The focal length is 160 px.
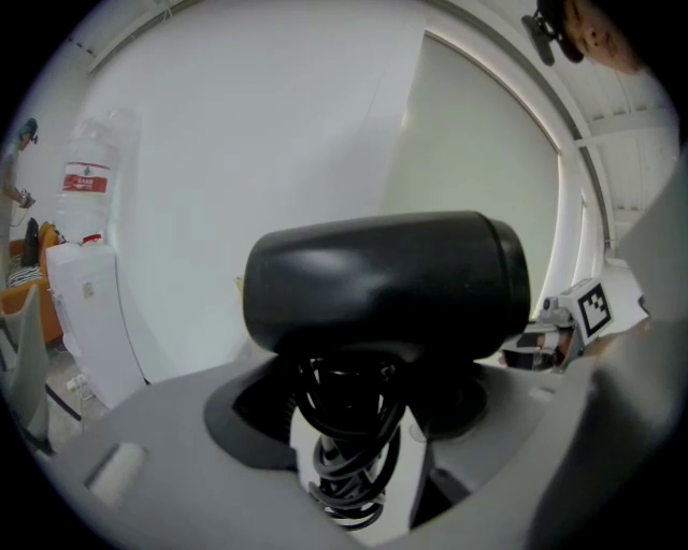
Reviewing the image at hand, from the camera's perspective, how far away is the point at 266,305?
81 mm

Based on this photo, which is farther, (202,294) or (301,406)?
(202,294)

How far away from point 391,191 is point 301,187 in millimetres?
331

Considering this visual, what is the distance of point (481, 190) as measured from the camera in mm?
574

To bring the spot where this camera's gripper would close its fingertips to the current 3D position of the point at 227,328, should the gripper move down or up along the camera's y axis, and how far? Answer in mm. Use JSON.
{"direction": "down", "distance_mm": 109}

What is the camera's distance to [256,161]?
0.34m

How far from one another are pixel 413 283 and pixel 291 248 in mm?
61

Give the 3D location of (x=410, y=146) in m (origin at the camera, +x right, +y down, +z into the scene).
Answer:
(0.243, -0.484, 0.503)

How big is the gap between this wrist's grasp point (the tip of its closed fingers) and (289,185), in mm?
397

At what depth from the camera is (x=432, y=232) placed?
0.07 meters

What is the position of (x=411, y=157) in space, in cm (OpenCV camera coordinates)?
(24.5, -44.0, 51.4)

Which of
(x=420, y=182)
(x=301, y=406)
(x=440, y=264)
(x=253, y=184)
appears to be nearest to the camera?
(x=440, y=264)

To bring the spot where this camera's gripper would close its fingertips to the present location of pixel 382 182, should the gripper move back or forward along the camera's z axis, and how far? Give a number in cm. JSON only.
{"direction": "forward", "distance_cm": 26.9}

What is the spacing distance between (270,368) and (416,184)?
2.214ft

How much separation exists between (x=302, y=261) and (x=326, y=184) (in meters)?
0.36

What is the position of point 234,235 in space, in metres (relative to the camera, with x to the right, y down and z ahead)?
(-0.288, -0.097, 0.366)

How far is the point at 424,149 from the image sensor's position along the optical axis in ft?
1.68

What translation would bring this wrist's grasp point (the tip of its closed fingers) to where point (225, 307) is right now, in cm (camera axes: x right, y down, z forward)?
(-35.1, 4.5, 28.2)

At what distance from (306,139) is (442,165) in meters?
0.54

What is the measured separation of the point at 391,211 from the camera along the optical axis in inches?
21.60

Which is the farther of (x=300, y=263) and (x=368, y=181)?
(x=368, y=181)

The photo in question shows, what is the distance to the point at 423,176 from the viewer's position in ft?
1.75

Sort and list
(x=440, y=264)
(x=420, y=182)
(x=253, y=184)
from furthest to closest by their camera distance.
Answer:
1. (x=420, y=182)
2. (x=253, y=184)
3. (x=440, y=264)

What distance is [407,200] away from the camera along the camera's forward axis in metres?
0.55

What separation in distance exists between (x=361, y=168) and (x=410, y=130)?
0.38 meters

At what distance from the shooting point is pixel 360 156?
363 mm

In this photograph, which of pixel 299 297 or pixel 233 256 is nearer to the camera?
pixel 299 297
